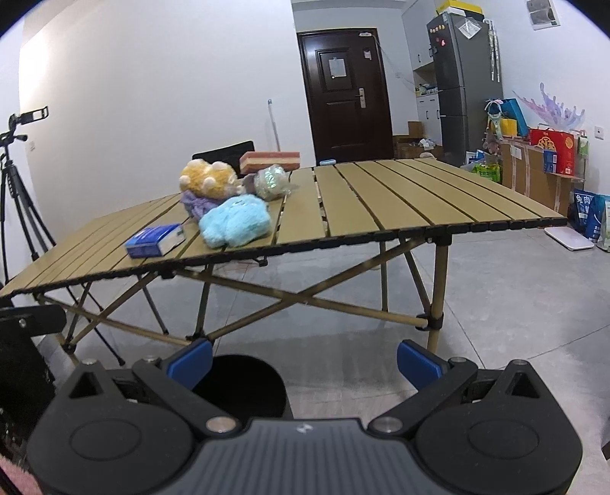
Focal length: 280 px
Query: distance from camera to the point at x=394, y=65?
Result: 3225 mm.
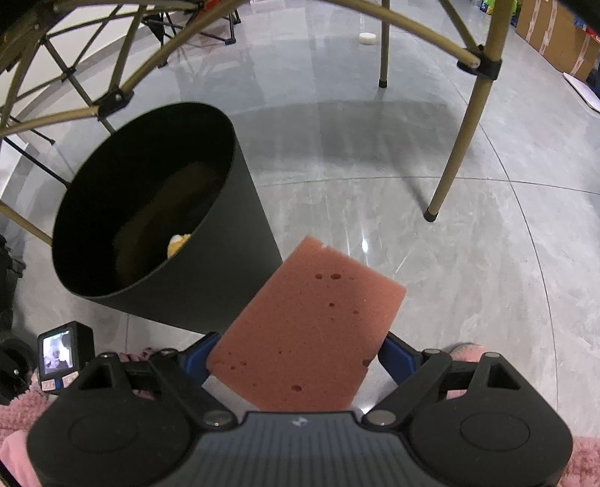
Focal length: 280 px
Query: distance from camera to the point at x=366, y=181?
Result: 495 mm.
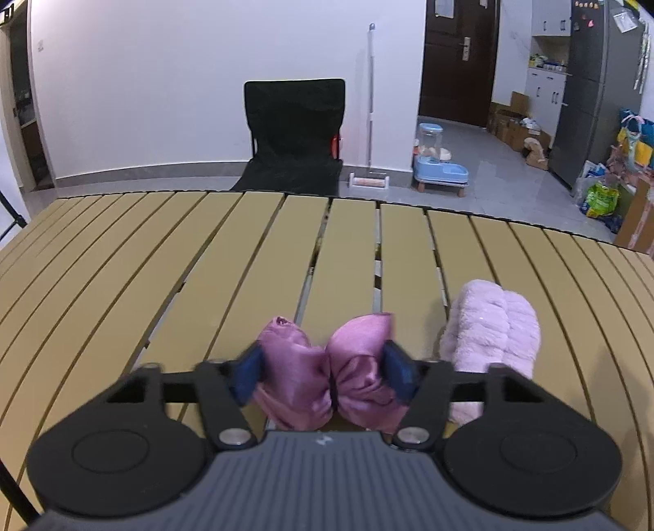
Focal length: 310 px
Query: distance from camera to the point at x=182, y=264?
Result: 283 mm.
